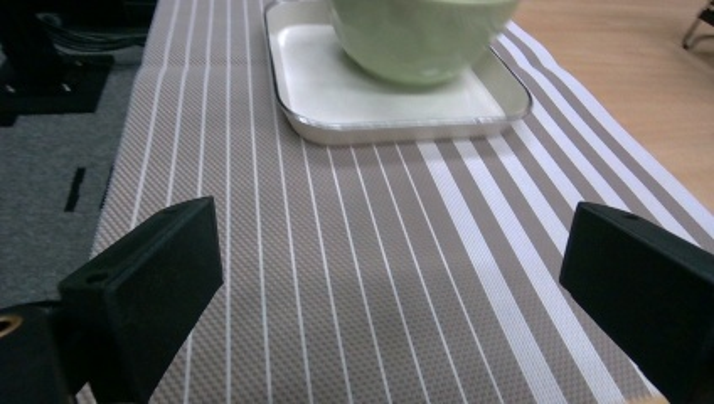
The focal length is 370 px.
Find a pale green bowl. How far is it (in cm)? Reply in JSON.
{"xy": [413, 39], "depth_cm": 19.3}
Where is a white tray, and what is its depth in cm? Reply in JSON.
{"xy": [346, 108], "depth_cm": 21.9}
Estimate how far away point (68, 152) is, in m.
0.97
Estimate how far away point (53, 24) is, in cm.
122.6
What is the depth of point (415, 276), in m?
0.15
